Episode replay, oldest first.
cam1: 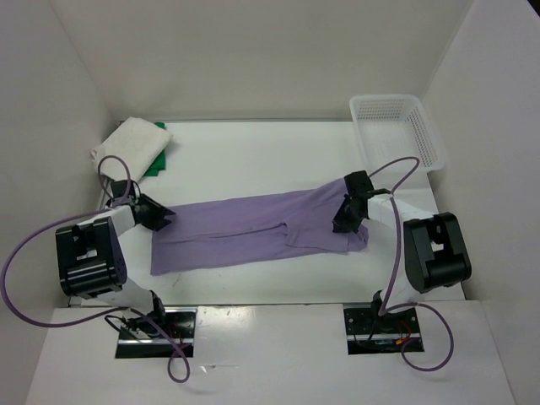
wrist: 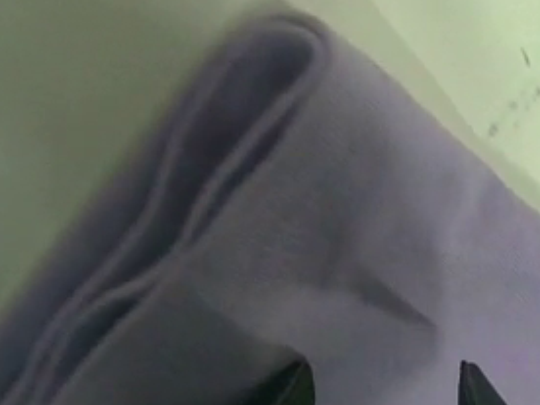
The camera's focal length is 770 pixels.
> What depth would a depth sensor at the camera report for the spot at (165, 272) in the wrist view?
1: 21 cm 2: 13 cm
2
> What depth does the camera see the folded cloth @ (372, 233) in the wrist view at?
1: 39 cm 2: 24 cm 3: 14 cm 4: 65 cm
3
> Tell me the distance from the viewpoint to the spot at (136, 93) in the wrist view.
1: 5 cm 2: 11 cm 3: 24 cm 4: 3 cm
2
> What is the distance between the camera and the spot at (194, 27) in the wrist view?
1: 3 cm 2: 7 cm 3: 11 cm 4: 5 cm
3
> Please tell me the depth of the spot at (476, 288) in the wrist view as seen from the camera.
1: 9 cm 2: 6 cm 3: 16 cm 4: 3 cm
3
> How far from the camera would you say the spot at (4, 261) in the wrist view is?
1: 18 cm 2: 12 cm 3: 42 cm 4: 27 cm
2
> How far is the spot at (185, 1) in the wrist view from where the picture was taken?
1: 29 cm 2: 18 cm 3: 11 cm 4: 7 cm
3
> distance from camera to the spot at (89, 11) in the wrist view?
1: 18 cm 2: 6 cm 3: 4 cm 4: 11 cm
4
